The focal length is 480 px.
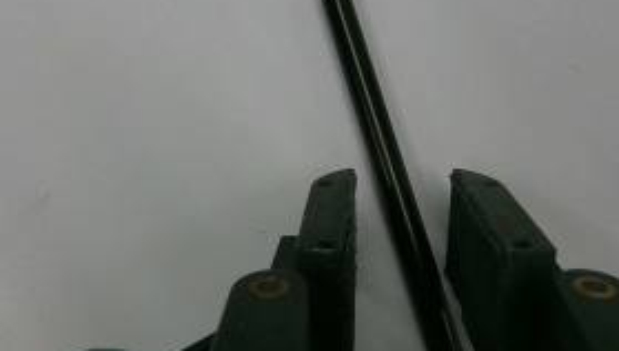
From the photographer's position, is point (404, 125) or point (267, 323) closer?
point (267, 323)

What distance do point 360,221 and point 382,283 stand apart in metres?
0.015

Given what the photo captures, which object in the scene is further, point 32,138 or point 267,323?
point 32,138

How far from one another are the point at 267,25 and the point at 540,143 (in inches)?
2.92

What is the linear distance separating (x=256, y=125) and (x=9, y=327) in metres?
0.071

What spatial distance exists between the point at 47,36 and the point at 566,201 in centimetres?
13.5

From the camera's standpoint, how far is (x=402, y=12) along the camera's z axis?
12.2cm

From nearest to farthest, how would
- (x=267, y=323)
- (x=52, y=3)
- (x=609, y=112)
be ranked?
(x=267, y=323) → (x=609, y=112) → (x=52, y=3)

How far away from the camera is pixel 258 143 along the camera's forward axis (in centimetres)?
11.9

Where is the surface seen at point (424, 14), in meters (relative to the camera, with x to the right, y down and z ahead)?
(0.030, -0.041, 0.122)

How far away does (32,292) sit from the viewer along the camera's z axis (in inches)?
4.59

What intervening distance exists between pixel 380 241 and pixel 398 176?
1.5cm

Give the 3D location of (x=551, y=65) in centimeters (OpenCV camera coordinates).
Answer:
(6.1, -2.8, 11.5)

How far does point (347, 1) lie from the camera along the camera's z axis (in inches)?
4.78

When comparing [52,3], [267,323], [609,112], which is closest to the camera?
[267,323]

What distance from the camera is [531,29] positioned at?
0.386 ft

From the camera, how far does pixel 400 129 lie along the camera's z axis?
0.380 ft

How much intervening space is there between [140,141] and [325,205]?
0.197 feet

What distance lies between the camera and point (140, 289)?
11.4 cm

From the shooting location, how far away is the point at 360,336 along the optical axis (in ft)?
0.349

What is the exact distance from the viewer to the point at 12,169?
123 millimetres

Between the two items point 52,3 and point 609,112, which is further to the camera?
point 52,3

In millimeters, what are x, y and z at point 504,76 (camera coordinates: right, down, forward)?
(49, -25, 116)
